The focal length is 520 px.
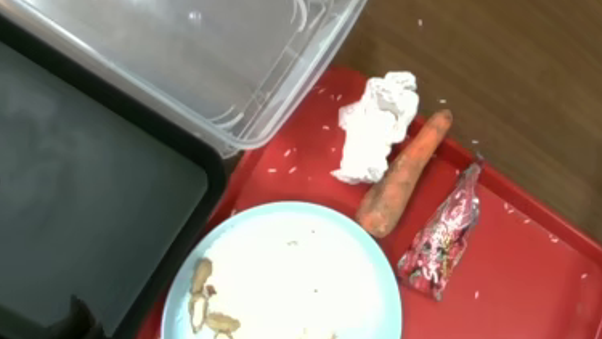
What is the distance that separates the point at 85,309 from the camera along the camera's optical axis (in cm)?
37.7

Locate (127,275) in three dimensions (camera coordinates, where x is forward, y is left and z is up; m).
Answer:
(0.394, 0.124, -0.076)

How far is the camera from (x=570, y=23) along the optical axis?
54.1 centimetres

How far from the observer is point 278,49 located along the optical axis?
447 millimetres

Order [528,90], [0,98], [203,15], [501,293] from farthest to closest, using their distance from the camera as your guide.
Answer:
[528,90], [501,293], [203,15], [0,98]

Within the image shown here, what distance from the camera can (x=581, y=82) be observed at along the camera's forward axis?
535 mm

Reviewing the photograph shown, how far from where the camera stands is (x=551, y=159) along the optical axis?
511 millimetres

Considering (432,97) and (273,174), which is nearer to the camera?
(273,174)

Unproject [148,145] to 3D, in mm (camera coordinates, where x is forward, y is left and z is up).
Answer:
(410, 114, 19)

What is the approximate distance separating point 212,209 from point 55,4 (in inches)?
7.60

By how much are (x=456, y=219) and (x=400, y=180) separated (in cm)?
7.7

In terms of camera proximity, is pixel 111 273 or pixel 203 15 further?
pixel 203 15

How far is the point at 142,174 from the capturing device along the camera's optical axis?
40.5cm

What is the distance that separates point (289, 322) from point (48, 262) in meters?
0.177

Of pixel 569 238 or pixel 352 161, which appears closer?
pixel 352 161

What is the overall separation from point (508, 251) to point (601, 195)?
13.9cm

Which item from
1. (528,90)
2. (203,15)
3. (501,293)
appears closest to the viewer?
(203,15)

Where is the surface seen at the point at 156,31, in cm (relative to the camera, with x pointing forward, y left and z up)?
(42.3, 11.3, 10.9)

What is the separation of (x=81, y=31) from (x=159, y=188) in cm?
13.2

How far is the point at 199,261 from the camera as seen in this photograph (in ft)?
1.324

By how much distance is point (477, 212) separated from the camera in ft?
1.552

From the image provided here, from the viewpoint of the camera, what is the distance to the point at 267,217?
41.7 cm

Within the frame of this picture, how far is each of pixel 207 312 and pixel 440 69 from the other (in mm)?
300
